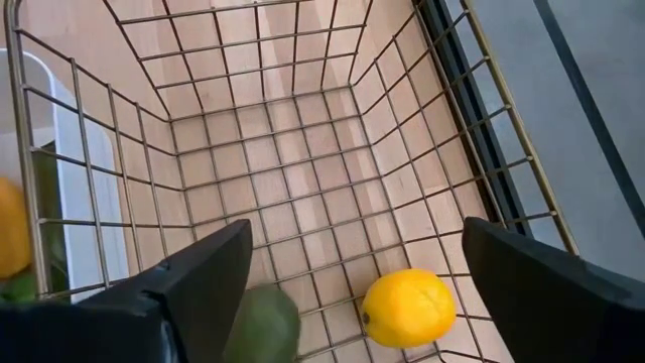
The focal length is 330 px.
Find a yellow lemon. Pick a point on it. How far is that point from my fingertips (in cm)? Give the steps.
Where the fingertips would meet: at (354, 238), depth ~ 10.9 cm
Yellow lemon: at (409, 309), depth ~ 20.4 cm
Ahead = object depth - fingertip depth = 20.4 - 10.9 = 9.5 cm
Right of the fingertips ~ 4.4 cm
Down from the fingertips ~ 6.0 cm
Straight-line distance = sqrt(ahead**2 + right**2 + down**2) = sqrt(9.5**2 + 4.4**2 + 6.0**2) = 12.1 cm
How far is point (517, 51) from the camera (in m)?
1.335
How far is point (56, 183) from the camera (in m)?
0.209
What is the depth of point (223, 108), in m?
0.269
